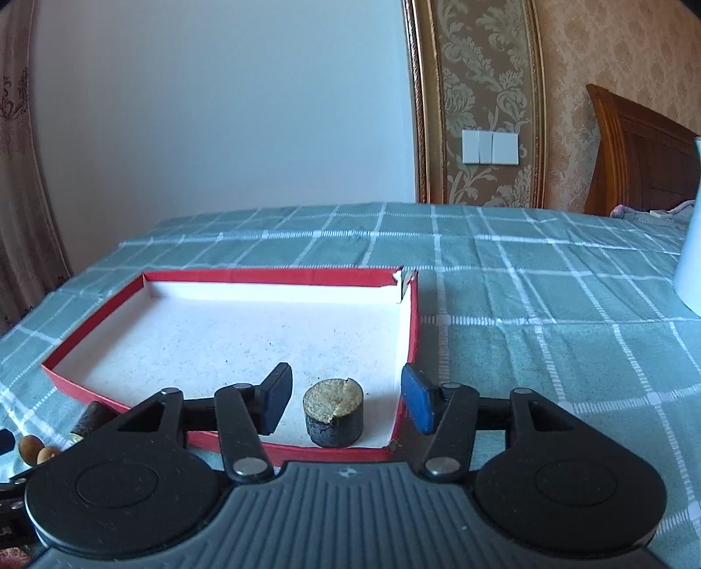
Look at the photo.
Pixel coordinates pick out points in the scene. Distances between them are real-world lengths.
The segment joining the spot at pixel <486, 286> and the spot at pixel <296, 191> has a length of 26.0 inches.
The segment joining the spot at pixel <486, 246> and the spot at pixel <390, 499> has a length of 17.0 inches.
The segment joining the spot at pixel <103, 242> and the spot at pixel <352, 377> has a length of 42.7 inches.
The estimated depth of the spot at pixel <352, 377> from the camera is 9.3 inches.
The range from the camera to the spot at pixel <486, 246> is 16.7 inches.
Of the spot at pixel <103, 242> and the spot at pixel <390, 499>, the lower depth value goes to the spot at pixel <390, 499>.
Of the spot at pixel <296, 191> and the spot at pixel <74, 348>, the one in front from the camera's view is the spot at pixel <74, 348>.
